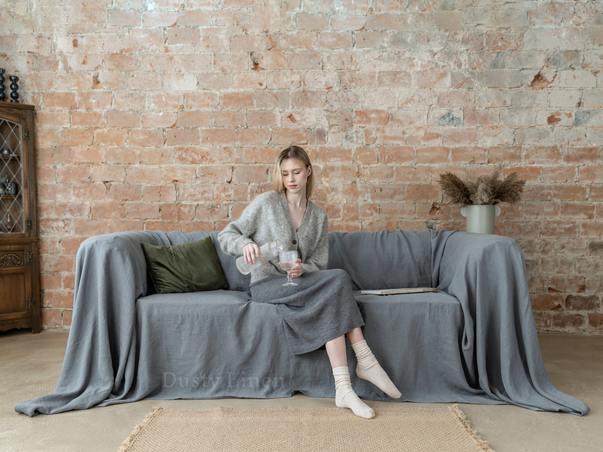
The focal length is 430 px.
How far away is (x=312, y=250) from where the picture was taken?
2.46 m

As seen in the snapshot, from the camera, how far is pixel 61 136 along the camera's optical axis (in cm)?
345

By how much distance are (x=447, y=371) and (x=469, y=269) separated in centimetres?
52

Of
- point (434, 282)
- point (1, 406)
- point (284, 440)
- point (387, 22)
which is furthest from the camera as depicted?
point (387, 22)

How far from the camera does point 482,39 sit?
3316 millimetres

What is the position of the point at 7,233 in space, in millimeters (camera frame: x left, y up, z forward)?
(2257, -59, 3312)

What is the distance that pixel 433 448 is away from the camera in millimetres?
1615

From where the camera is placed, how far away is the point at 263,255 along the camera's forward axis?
2111 mm

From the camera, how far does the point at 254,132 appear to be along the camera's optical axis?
3.39m

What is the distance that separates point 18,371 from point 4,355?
421 millimetres

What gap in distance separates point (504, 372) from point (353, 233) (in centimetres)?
124

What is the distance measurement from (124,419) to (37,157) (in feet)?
8.25

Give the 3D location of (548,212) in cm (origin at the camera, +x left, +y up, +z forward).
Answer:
(-193, 10, 338)

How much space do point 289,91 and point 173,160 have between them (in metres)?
1.06

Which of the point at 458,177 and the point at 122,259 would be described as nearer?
the point at 122,259

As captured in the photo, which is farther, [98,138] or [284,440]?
[98,138]

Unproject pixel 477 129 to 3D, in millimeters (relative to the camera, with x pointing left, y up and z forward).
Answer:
(-1364, 749, 3354)

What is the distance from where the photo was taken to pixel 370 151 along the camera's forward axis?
3381 millimetres

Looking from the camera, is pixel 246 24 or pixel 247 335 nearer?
pixel 247 335

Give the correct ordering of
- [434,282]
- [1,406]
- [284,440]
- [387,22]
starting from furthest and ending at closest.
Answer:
[387,22] > [434,282] > [1,406] > [284,440]

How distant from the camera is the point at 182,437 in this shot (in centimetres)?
169

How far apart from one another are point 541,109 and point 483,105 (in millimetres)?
447

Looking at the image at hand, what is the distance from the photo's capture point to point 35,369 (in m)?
2.54
